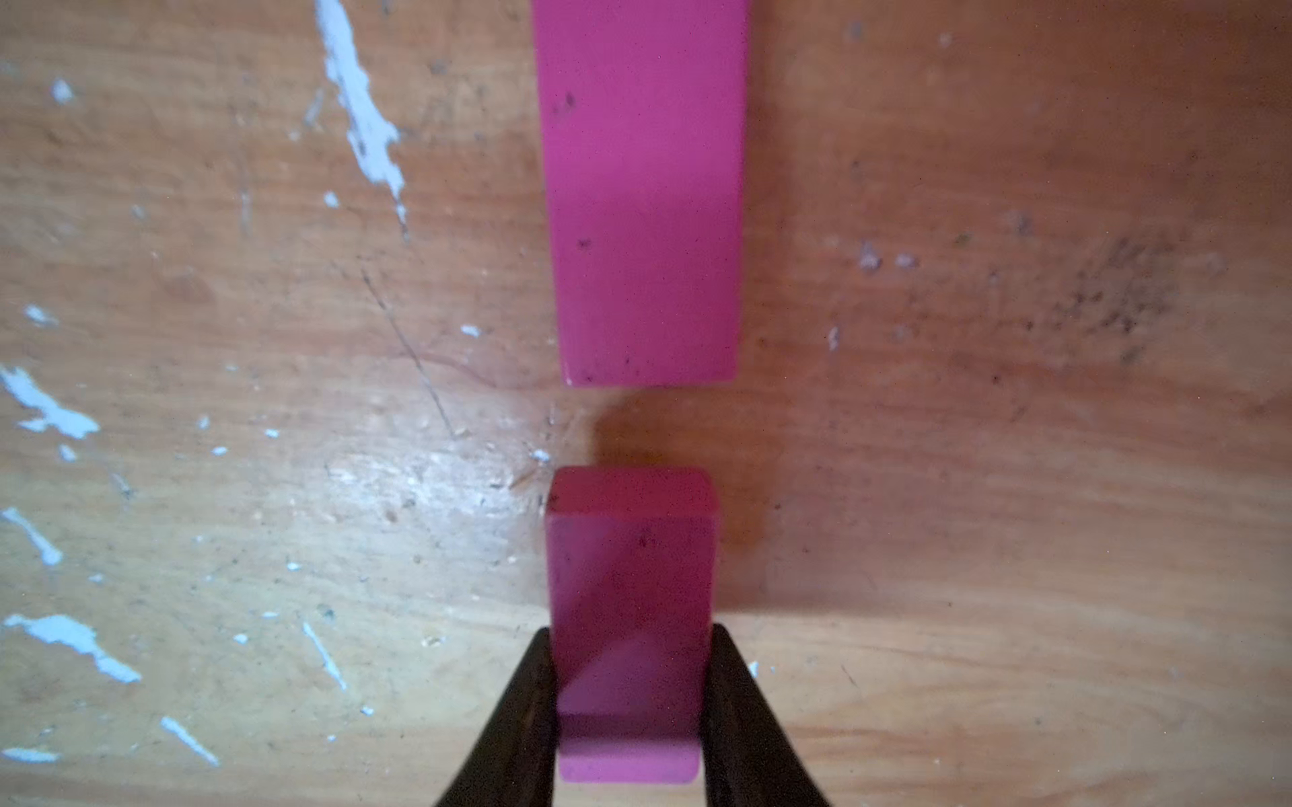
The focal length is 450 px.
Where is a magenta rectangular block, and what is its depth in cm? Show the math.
Position in the image: (630, 519)
Edge pixels: (552, 623), (710, 626)
Apparent size = √((710 - 552)² + (626 - 623)²) = 158 px
True size ≈ 2.8 cm
Depth = focal length · true size / apparent size = 450 · 2.8 / 158 = 8.0 cm
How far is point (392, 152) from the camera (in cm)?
7.7
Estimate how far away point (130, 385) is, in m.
0.090
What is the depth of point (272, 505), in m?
0.098
